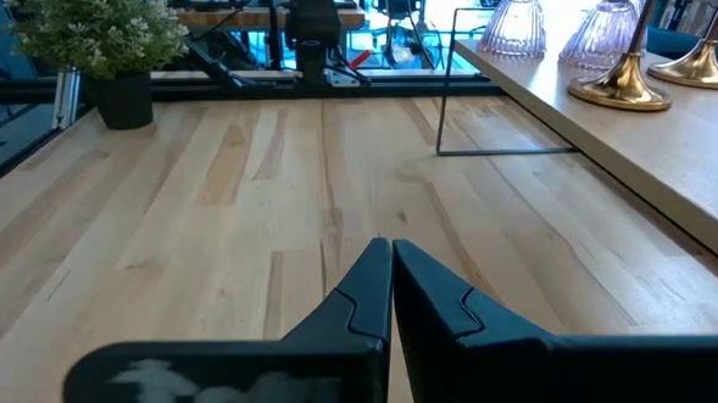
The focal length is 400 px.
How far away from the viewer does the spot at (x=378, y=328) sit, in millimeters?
62 millimeters
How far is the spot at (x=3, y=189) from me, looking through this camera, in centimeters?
43.6 centimeters
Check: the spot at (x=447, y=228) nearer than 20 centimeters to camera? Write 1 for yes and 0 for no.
0
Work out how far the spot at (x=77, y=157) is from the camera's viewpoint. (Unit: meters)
0.500 meters
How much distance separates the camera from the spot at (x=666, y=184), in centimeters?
17.8 centimeters
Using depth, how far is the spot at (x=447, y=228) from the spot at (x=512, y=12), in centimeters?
22.2 centimeters
